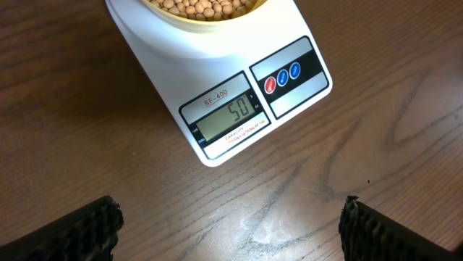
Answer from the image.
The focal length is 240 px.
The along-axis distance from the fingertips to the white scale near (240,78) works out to 138 mm.
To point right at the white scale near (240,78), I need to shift 7 mm to the right and 22 mm up.
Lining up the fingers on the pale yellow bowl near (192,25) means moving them 27 mm to the left and 66 mm up.
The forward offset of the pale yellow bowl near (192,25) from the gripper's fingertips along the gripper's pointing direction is 101 mm.
